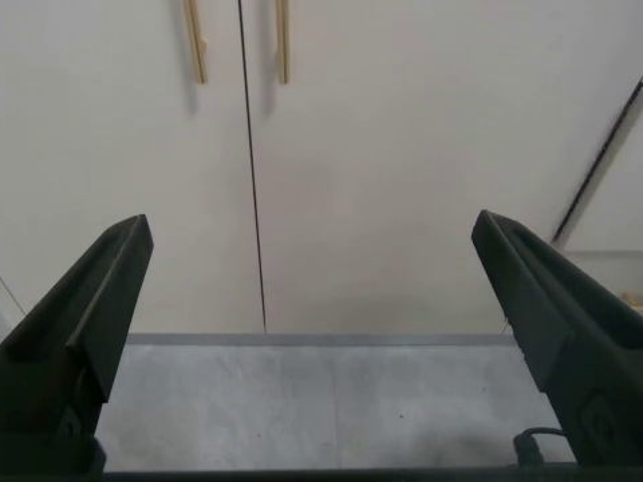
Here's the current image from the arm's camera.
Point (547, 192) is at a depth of 0.553 m.
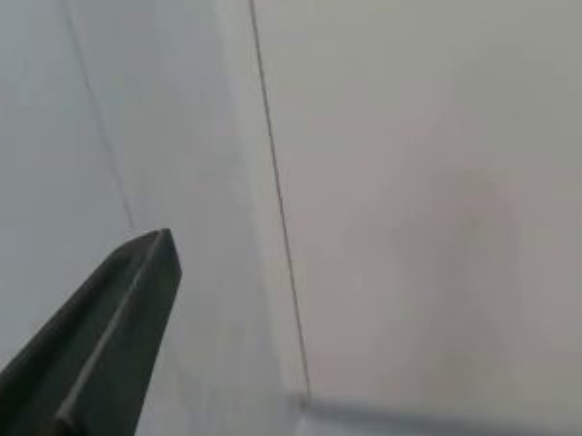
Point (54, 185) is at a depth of 0.426 m.
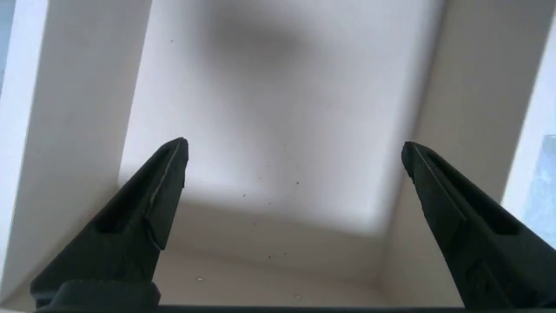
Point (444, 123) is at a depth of 0.263 m.
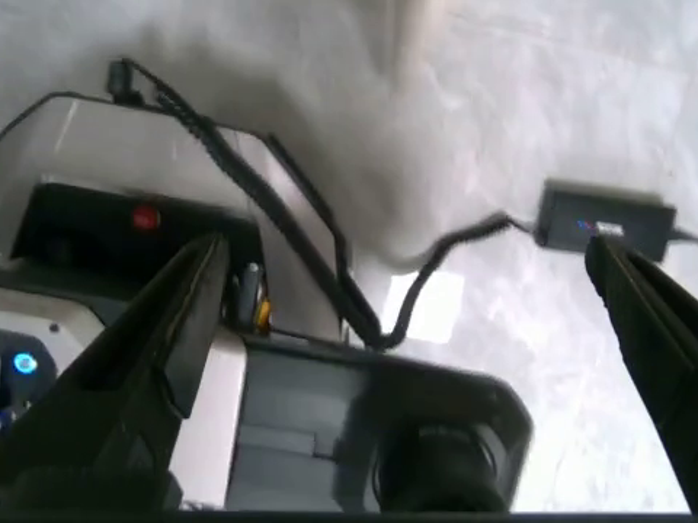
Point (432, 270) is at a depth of 0.791 m.
